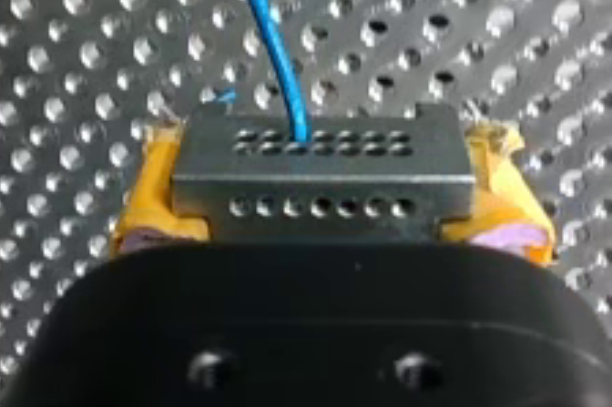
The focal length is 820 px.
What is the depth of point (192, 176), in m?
0.117
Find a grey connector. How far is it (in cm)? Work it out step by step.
Location: (318, 162)
Endpoints: (176, 171), (471, 175)
Size in the image = sqrt((471 - 176)^2 + (175 - 171)^2) = 295 px
Actual size ≈ 4.2 cm
Depth = focal length * actual size / size in the image = 820 * 4.2 / 295 = 11.7 cm
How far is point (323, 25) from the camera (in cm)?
26.7
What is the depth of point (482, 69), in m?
0.264
